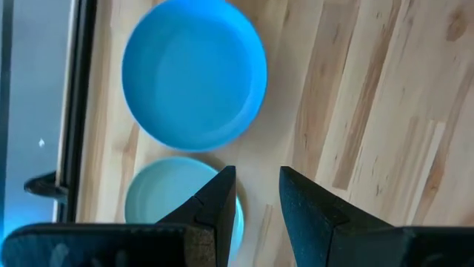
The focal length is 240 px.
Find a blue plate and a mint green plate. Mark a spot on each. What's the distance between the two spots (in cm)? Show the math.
Blue plate: at (194, 74), depth: about 33.6 cm
Mint green plate: at (171, 196), depth: about 36.9 cm
Difference across the image: about 18.3 cm
Depth difference = 36.9 - 33.6 = 3.3 cm
Straight-line distance = sqrt(difference across the image^2 + depth difference^2) = sqrt(18.3^2 + 3.3^2) = 18.6 cm
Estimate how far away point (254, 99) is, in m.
0.310
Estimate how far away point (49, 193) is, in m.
0.380
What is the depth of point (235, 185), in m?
0.090
